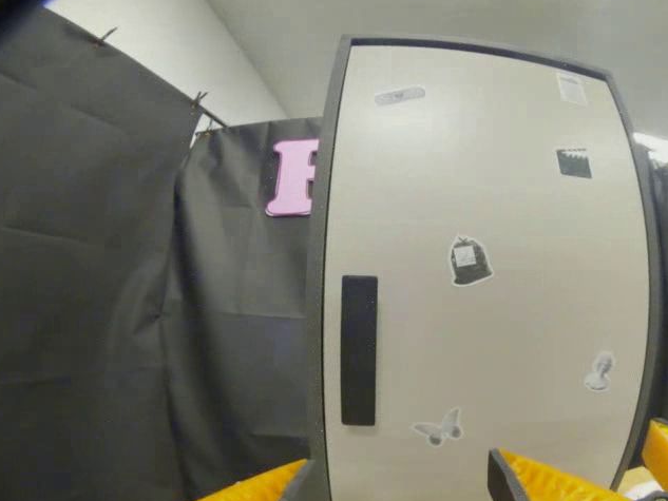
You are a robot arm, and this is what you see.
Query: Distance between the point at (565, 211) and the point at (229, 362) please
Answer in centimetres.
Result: 96 centimetres
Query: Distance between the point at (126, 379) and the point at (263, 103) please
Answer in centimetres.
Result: 240 centimetres
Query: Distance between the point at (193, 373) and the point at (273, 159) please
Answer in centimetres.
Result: 87 centimetres
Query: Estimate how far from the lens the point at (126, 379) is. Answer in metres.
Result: 0.78 metres
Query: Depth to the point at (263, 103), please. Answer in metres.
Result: 2.45 metres
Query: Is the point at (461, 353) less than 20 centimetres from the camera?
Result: no
